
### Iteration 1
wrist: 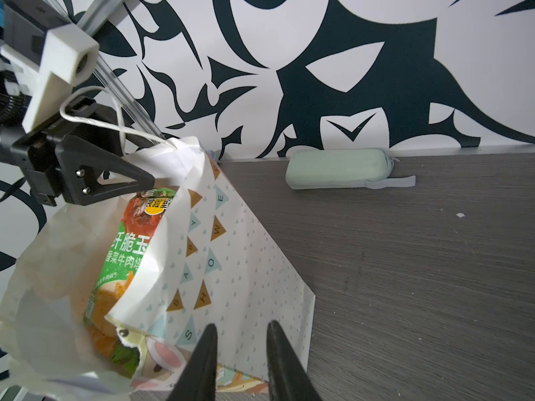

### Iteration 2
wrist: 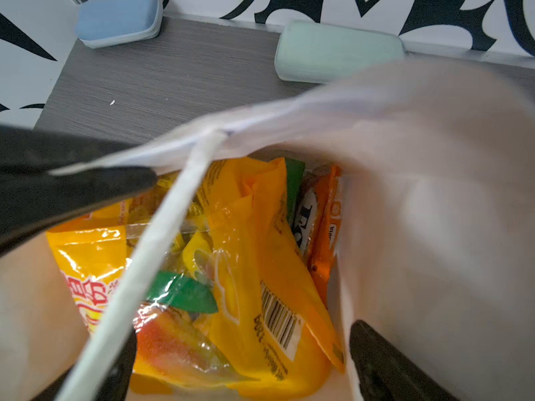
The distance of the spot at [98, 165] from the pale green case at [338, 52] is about 355 mm.
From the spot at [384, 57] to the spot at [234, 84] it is 219 mm.
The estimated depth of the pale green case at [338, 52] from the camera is 325 mm.
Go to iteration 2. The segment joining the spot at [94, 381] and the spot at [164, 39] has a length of 510 mm.
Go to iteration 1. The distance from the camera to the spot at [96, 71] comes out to 570 mm.
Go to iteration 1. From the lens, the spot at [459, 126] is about 389 mm away.
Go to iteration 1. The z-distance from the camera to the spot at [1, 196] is 438 mm.
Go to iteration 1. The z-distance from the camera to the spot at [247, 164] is 590 mm.
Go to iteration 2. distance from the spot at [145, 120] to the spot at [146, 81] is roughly 78 mm
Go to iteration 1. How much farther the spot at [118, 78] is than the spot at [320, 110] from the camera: 144 mm.
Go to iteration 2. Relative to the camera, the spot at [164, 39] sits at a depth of 412 mm.
